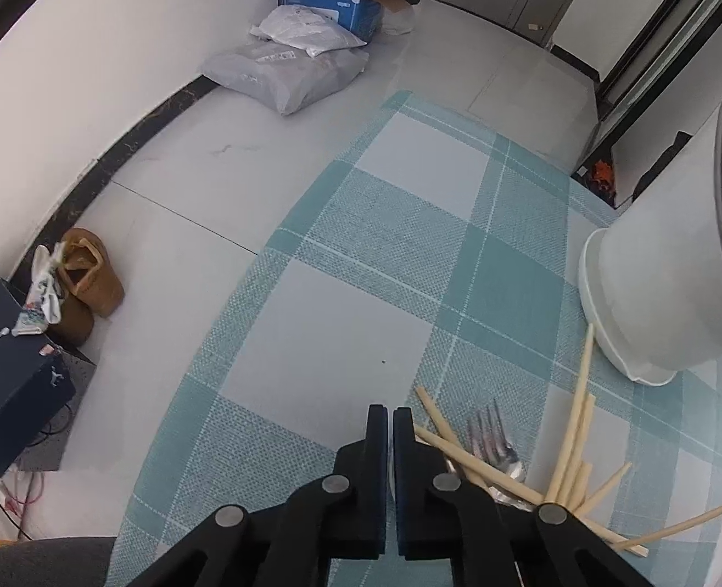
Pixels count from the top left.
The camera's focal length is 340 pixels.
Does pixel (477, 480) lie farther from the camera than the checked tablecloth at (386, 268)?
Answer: no
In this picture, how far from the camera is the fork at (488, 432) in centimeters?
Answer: About 13.9 centimeters.
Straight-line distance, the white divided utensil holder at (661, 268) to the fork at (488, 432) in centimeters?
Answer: They're about 11.9 centimeters apart.
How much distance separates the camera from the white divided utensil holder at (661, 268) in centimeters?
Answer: Maybe 11.5 centimeters.
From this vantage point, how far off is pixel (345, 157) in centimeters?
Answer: Looks like 19.4 centimeters.
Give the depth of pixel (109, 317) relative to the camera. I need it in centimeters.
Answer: 54.4 centimeters from the camera.
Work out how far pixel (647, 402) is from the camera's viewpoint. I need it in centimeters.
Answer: 15.8 centimeters from the camera.
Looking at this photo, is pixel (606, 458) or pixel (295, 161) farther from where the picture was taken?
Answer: Pixel (295, 161) is more distant.
